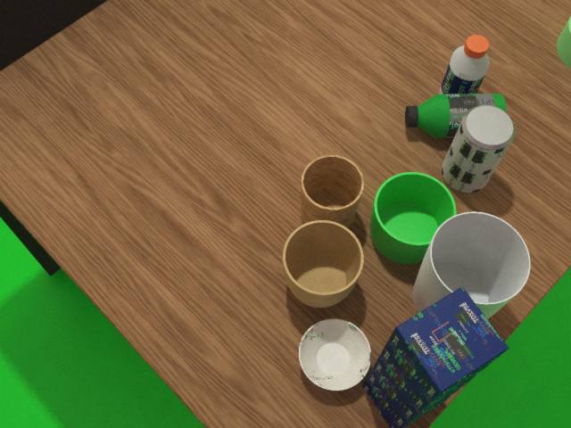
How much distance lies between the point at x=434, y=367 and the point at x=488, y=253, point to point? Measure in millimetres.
~290 millimetres

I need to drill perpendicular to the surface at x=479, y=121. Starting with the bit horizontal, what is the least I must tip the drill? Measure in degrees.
~90 degrees

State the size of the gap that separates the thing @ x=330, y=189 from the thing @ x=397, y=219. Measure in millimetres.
~17 millimetres

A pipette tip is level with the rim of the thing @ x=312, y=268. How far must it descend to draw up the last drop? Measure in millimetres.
~78 millimetres

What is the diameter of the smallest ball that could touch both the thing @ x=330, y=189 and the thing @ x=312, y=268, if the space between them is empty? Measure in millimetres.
~12 millimetres

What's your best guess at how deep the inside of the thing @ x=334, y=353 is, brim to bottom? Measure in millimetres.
~26 millimetres

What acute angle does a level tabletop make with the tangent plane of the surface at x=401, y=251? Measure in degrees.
~88 degrees

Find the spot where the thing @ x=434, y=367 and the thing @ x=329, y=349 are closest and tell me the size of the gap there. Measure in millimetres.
~4 millimetres

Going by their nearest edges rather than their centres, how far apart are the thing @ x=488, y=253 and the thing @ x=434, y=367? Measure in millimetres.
~38 millimetres

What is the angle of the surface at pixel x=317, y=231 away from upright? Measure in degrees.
~3 degrees

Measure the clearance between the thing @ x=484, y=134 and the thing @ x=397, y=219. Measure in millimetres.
~44 millimetres

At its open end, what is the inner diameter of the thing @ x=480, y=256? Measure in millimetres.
~107 millimetres

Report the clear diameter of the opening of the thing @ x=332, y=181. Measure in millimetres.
~72 millimetres

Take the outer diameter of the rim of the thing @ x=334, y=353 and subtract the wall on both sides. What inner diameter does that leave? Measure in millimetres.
~83 millimetres

